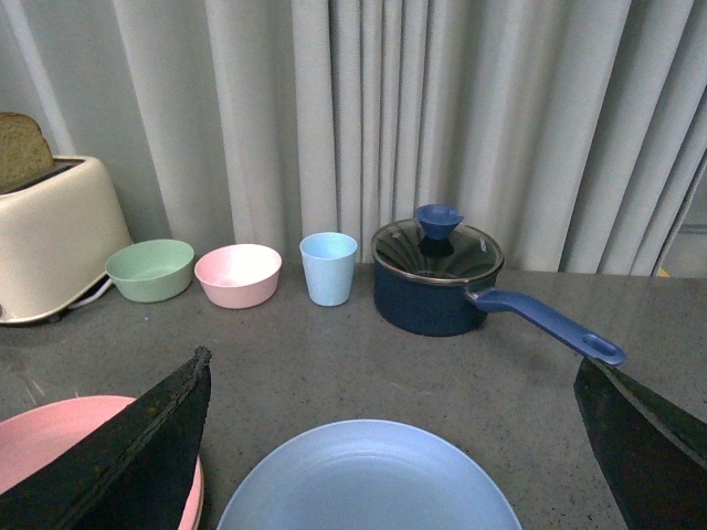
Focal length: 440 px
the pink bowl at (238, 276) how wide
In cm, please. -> 11.3 cm.
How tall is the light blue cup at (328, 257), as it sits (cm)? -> 8.2 cm.
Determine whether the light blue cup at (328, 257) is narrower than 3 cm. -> No.
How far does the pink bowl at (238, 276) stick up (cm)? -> 4.5 cm.
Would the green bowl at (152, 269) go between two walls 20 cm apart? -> Yes.
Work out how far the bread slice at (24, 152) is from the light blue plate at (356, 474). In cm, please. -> 55.8 cm.
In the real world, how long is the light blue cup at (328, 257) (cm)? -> 10.7 cm.
